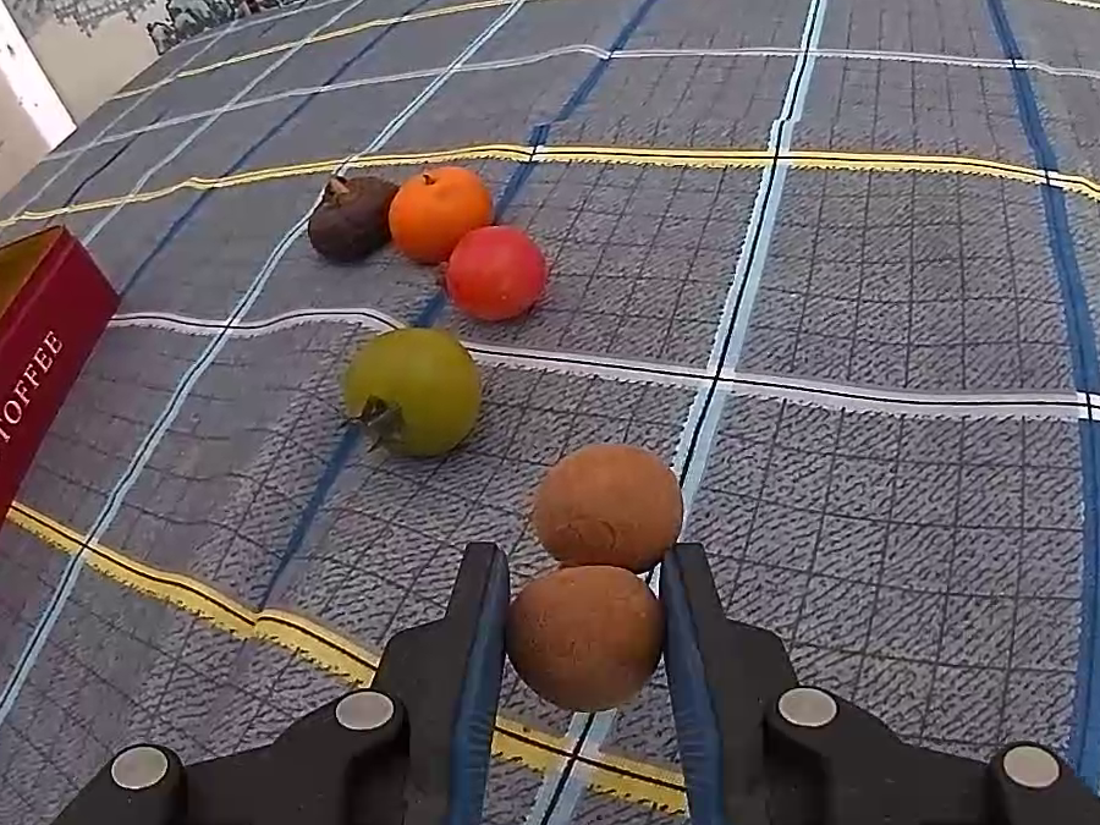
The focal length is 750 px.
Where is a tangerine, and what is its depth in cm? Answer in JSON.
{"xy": [441, 214], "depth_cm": 26.0}
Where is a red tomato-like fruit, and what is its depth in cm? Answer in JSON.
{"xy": [499, 273], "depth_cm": 23.1}
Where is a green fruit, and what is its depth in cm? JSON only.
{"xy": [413, 391], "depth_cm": 19.4}
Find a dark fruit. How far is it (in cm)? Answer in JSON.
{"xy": [352, 214], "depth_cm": 28.2}
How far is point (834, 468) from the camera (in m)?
0.179
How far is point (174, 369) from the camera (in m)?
0.277
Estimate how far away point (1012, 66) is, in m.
0.292
